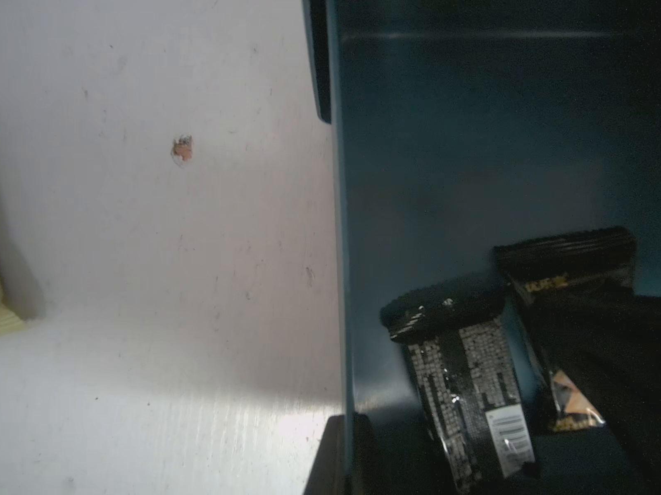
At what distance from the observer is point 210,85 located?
0.128 m

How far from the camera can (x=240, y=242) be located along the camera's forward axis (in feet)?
0.416

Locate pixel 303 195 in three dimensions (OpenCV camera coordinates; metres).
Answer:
(-0.012, -0.022, 0.129)

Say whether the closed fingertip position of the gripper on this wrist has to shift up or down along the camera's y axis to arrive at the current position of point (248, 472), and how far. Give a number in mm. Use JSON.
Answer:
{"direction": "down", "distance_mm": 44}

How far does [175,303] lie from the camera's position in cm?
12.4

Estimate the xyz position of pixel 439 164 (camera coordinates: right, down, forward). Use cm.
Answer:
(5.1, -3.6, 13.1)

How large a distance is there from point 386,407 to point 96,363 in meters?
0.131

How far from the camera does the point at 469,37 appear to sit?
0.135 metres

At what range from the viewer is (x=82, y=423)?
12.0 cm

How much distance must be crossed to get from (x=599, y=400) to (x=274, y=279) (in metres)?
0.131

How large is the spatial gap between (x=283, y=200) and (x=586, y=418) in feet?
0.534

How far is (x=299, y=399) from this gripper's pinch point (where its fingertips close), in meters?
0.038

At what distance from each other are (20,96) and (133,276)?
87mm

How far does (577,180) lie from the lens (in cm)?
13.4

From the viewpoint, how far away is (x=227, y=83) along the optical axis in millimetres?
128

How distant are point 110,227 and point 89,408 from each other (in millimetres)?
77

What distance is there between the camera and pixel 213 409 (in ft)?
0.407

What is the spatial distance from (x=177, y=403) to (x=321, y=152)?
12.7 cm

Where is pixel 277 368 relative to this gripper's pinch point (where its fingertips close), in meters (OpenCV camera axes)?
(-0.024, -0.001, 0.033)

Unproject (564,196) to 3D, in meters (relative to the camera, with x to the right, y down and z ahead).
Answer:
(0.110, -0.022, 0.133)

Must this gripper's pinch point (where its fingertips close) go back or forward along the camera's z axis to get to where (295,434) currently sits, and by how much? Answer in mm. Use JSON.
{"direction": "forward", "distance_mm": 33}

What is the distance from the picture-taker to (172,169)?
0.413ft
